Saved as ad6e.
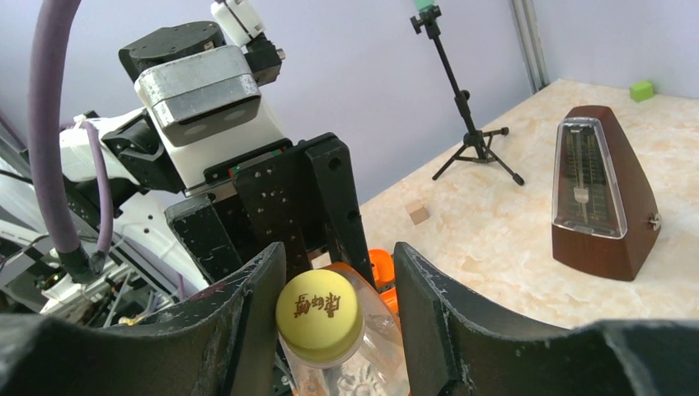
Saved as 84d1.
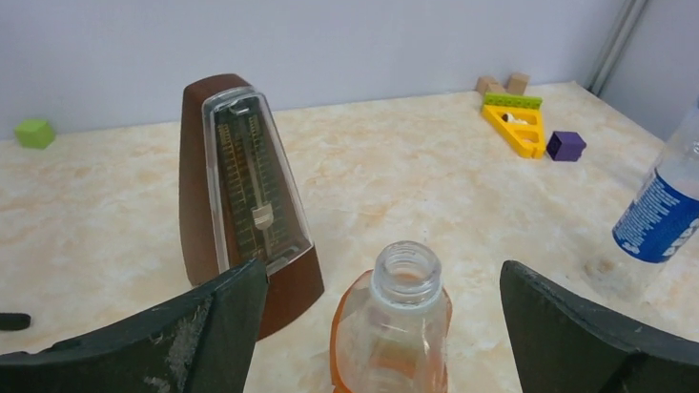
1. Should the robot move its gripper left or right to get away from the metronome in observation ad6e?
Left
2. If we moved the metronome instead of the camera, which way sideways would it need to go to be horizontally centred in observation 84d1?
Right
